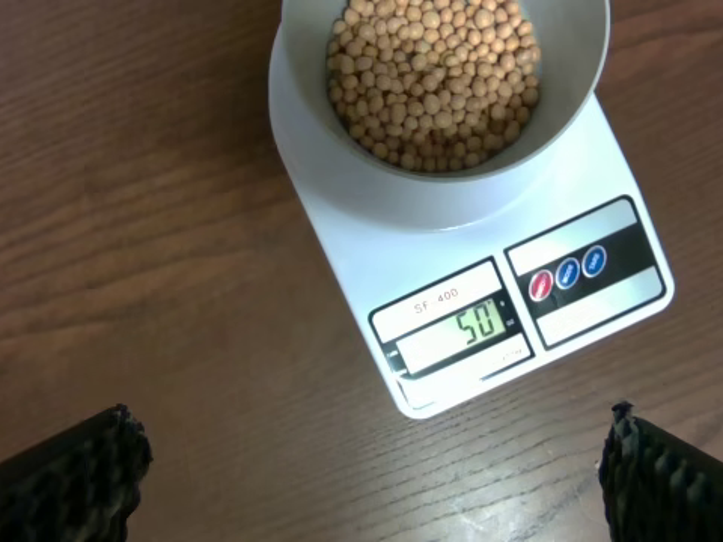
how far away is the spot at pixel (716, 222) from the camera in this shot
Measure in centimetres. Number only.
25.1
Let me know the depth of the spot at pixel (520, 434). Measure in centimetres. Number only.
25.5
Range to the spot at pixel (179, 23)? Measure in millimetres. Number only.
268
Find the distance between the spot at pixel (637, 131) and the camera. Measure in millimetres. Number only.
254
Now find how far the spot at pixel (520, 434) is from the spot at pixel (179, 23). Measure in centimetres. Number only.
28.7
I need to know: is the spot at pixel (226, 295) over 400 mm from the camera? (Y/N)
N
